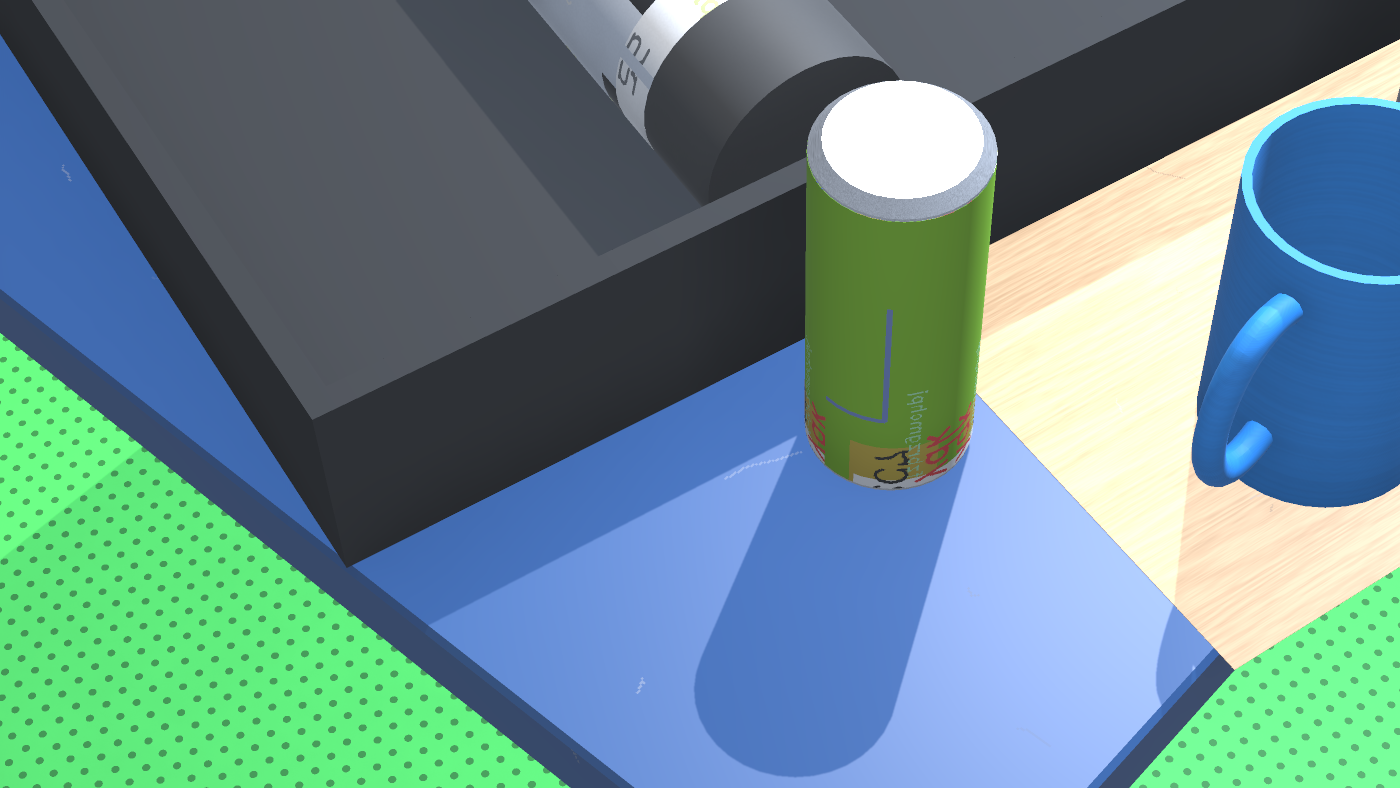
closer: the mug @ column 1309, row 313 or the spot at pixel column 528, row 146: The mug @ column 1309, row 313
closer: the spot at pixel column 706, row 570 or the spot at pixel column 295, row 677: The spot at pixel column 706, row 570
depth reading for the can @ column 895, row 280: 74 centimetres
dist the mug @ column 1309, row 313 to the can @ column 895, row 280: 12 centimetres
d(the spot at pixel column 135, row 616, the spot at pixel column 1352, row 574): 109 centimetres
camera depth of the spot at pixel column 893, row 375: 78 centimetres
